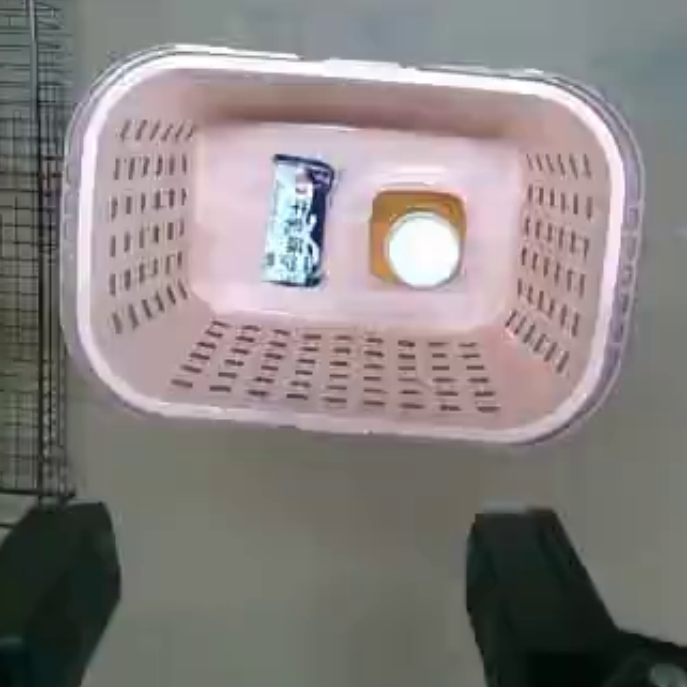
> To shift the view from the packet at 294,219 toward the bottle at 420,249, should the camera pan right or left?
right
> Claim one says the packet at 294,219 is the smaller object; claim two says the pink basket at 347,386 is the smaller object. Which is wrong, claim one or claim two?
claim two
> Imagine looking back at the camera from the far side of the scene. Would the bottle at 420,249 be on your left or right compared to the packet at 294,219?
left
